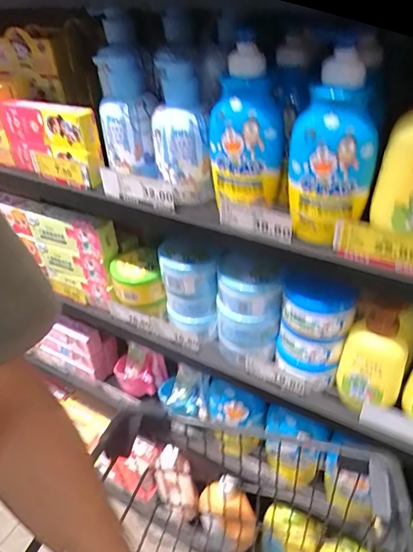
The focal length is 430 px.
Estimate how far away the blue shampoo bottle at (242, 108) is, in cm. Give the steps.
Endpoints: (246, 28), (246, 204)
Physical size ≈ 18.6 cm
Size in the image = 204 - 28 = 176 px
Distance from the camera = focal length * physical size / size in the image = 430 * 18.6 / 176 = 45.4 cm
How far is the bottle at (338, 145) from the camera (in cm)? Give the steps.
Endpoints: (344, 47), (322, 245)
Physical size ≈ 19.3 cm
Size in the image = sqrt((344 - 322)^2 + (245 - 47)^2) = 199 px
Distance from the camera = focal length * physical size / size in the image = 430 * 19.3 / 199 = 41.7 cm
